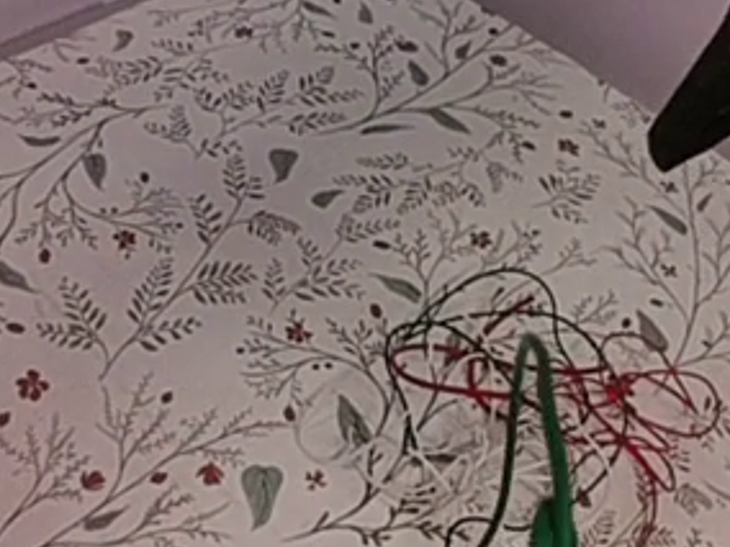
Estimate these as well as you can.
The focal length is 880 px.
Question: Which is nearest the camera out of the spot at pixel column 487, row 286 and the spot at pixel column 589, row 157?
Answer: The spot at pixel column 487, row 286

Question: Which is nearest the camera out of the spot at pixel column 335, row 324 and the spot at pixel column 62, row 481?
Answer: The spot at pixel column 62, row 481

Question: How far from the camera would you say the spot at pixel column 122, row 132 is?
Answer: Approximately 54.4 cm

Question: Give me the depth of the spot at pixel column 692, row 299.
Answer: Approximately 53.0 cm

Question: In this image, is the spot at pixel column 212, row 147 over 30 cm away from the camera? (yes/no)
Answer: Yes

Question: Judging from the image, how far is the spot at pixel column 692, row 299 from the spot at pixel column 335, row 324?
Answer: Approximately 23.0 cm

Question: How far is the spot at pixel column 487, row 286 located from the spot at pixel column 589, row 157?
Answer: Approximately 16.1 cm

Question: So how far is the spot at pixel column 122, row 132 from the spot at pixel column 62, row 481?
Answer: Approximately 24.2 cm

